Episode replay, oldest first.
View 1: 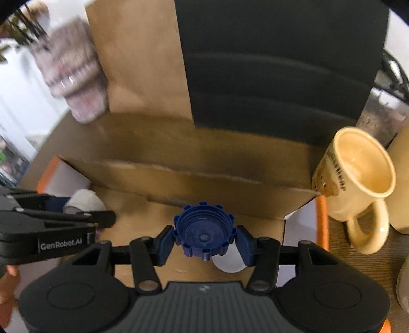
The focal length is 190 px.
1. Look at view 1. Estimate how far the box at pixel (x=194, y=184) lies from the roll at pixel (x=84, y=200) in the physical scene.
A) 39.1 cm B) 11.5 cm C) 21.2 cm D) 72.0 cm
B
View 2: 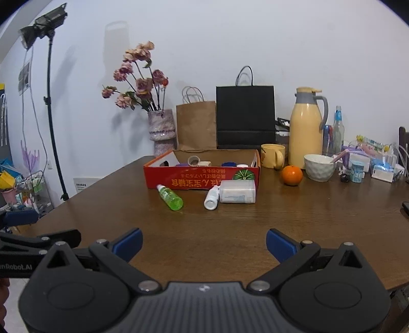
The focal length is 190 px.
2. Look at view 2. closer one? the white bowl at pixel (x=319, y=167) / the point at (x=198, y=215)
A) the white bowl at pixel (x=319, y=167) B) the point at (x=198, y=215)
B
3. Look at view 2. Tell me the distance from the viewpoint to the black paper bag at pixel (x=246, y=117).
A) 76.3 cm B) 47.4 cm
A
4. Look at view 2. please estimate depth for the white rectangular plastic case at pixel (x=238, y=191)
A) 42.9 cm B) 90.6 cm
A
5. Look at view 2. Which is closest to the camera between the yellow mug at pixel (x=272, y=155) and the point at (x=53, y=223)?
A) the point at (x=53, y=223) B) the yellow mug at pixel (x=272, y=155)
A
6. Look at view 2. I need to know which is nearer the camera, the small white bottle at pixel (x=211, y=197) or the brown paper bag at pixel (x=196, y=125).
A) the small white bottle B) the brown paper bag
A
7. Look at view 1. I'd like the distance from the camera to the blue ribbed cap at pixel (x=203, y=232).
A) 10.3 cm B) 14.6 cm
B
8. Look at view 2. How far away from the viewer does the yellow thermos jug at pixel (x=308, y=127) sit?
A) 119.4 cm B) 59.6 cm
B
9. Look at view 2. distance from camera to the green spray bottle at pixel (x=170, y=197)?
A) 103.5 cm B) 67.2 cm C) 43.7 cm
C
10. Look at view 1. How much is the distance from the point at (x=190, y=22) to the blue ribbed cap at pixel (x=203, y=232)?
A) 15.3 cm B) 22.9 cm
B
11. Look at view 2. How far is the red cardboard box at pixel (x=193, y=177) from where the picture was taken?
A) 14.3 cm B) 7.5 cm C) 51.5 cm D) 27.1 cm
C
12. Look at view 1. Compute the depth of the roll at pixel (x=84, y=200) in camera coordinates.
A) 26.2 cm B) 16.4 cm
B
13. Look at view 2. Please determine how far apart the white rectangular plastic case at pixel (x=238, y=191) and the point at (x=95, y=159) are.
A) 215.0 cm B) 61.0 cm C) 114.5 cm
C
